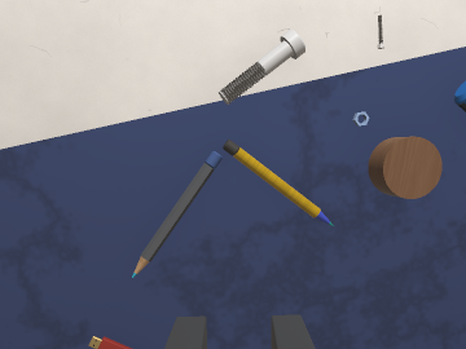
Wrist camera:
Question: wrist view, how much up or down to line the jaws with the nut at [365, 119]?
A: up by 29 millimetres
B: down by 29 millimetres
Answer: A

Question: How far must the arm move sideways so the gripper is aligned with the pencil at [177, 211]?
A: left by 41 millimetres
B: right by 41 millimetres
Answer: A

Question: Need to align with the bolt at [264, 66]: what's my horizontal and vertical correction?
A: right by 19 millimetres / up by 65 millimetres
B: right by 19 millimetres / down by 65 millimetres
Answer: A

Question: Relative to where the hand is now, is the cylinder at [405, 167] left or right?
A: right
B: left
Answer: A

